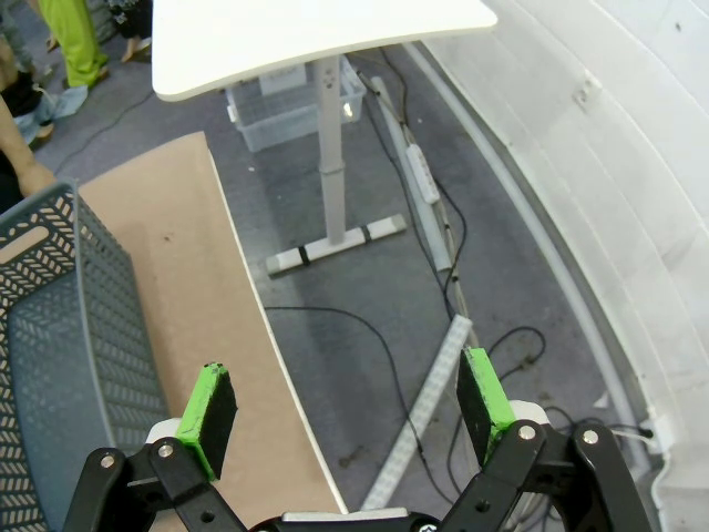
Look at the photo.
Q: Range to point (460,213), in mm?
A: around 1438 mm
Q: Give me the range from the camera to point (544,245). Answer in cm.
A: around 138.0 cm
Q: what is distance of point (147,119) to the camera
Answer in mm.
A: around 1638 mm
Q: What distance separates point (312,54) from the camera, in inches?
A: around 20.8 in
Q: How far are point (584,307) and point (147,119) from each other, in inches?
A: around 79.5 in
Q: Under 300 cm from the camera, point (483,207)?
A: yes
